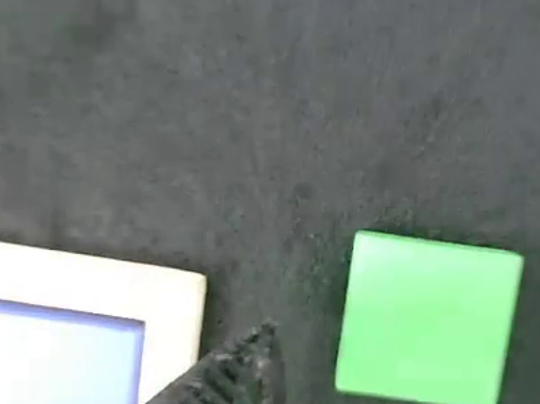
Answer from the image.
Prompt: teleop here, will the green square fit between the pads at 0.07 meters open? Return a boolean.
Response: True

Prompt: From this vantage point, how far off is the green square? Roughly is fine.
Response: About 0.13 meters.

